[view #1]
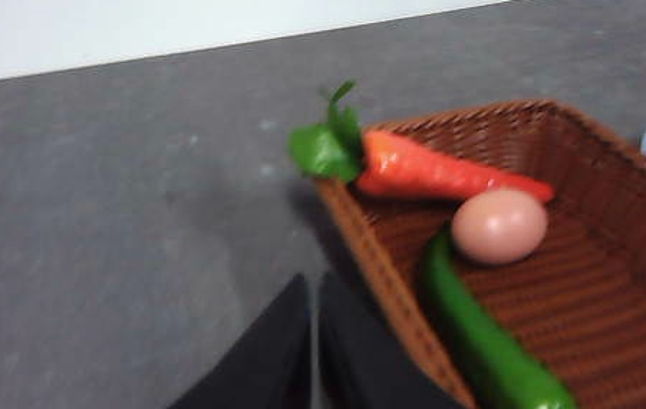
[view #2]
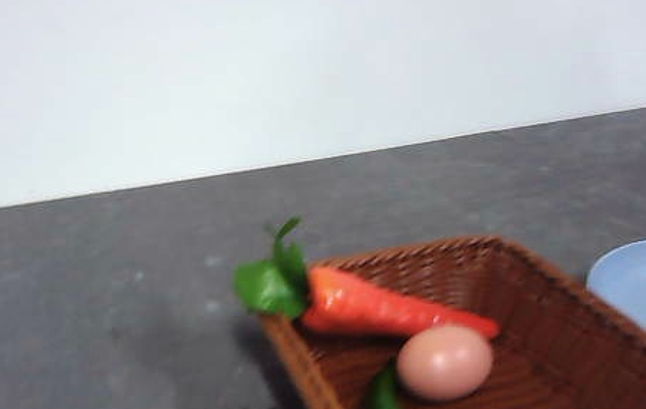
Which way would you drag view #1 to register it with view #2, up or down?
down
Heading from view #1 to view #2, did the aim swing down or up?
up
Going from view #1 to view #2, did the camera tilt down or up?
up
